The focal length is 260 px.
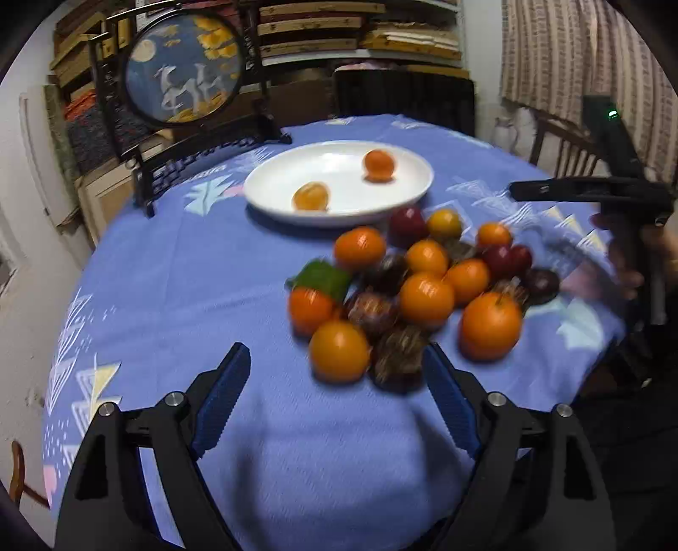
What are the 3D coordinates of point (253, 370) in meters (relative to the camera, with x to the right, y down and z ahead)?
(-0.058, 0.064, 0.169)

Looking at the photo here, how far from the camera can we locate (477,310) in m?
0.147

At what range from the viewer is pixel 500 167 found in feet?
1.325

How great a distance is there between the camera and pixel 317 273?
0.185 metres

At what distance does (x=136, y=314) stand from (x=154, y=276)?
59 mm

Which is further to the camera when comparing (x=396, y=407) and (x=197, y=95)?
(x=197, y=95)

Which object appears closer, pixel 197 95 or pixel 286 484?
pixel 286 484

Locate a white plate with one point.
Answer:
(271, 187)

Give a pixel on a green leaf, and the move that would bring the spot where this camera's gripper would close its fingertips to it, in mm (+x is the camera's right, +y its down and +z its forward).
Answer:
(324, 278), offset (-7, -35, 50)

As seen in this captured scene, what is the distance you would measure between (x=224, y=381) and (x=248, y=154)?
0.614m

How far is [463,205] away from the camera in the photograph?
1.032 feet

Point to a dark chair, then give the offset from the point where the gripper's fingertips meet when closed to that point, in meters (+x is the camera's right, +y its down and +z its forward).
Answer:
(403, 98), offset (0.383, -1.065, 1.058)

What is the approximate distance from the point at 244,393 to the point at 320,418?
0.055m

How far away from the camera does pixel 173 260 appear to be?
0.275 m

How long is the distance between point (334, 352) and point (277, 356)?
0.174 ft

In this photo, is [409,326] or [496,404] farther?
[409,326]

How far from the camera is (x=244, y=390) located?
15.7cm

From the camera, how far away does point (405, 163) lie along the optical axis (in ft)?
1.206

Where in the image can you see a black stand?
(187, 68)

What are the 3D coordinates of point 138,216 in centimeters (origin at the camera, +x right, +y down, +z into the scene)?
(-39.1, -12.4, 39.8)

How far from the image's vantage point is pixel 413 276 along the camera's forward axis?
17.8 cm
